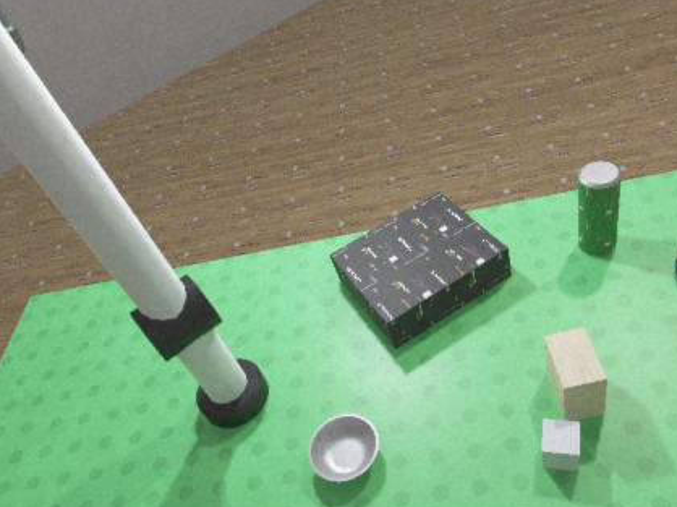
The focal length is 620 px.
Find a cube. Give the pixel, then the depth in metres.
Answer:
(561,444), 0.641 metres

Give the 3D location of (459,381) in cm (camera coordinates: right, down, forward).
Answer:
(15.4, 16.3, 77.5)

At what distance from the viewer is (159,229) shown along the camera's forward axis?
2814 mm

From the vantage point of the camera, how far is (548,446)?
25.35 inches

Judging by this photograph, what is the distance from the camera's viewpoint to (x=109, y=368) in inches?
37.94

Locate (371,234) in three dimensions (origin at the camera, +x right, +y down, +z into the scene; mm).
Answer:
(50, -29, 926)

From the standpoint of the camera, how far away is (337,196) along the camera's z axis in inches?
103.72

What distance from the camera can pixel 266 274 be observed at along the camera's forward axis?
1.015 m

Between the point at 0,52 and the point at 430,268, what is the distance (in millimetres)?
544

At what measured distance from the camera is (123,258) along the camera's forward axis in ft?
2.087

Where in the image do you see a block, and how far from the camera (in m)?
[575, 374], 0.654 m

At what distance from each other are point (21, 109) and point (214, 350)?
343mm

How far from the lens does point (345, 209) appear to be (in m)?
2.560

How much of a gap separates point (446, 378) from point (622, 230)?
1.143 feet

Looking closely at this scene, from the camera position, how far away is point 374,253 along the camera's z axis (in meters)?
0.895

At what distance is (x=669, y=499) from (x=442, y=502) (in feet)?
0.776
